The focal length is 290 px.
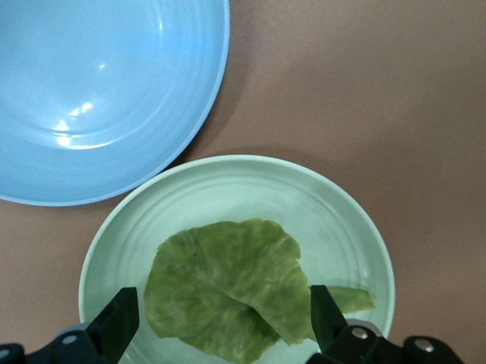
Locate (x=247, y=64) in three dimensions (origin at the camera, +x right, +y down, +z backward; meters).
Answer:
(0.002, -0.071, -0.175)

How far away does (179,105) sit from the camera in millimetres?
165

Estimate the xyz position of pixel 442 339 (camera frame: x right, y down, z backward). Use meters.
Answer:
(0.143, 0.113, -0.211)

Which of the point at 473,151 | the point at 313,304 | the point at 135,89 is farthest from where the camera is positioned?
the point at 473,151

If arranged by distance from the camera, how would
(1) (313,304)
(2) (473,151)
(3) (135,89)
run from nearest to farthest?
(1) (313,304)
(3) (135,89)
(2) (473,151)

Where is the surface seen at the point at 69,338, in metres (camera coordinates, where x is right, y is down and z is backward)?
(-0.062, 0.055, -0.102)

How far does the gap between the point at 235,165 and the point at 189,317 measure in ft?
0.34

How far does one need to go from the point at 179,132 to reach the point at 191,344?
5.48 inches

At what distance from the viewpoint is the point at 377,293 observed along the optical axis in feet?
0.60

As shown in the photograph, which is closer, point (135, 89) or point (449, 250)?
point (135, 89)

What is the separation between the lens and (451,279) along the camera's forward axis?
20.4cm

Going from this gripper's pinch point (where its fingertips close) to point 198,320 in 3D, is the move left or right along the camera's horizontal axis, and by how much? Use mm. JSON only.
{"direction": "left", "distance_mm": 20}

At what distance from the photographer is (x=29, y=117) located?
0.550ft

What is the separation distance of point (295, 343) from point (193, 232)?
0.315ft

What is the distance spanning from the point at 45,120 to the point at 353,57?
0.19 metres

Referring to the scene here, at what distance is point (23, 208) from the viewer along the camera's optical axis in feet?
0.61

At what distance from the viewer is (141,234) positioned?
18.6cm

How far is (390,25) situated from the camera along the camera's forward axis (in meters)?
0.17

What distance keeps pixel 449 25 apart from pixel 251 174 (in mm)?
150

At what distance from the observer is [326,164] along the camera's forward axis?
189mm

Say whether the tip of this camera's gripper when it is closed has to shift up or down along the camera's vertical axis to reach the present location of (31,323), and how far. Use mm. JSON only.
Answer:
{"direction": "down", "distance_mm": 39}

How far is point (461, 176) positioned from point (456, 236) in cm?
4.1

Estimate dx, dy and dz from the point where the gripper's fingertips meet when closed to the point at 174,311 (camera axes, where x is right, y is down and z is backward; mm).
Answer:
(-34, 22, -23)

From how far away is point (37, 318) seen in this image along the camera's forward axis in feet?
0.67

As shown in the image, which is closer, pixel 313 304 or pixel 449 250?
pixel 313 304

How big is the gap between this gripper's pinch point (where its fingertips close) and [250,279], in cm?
2.4
